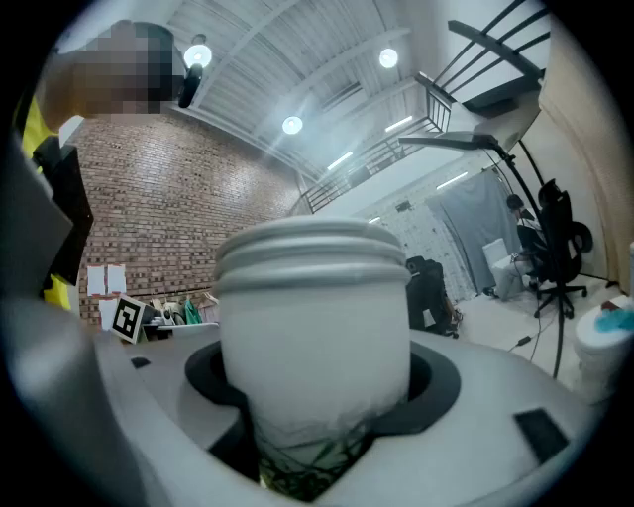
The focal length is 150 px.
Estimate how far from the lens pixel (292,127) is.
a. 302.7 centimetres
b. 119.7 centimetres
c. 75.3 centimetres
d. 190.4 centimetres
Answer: a
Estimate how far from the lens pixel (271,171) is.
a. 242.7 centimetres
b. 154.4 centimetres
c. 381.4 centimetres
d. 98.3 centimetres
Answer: c
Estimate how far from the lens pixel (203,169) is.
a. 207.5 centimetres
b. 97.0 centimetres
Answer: a
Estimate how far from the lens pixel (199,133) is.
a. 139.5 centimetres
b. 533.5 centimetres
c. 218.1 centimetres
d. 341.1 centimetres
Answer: c
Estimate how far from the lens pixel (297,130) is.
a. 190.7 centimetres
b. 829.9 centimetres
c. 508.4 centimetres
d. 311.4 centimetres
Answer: d
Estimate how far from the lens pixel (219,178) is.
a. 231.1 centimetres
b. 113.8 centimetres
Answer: a
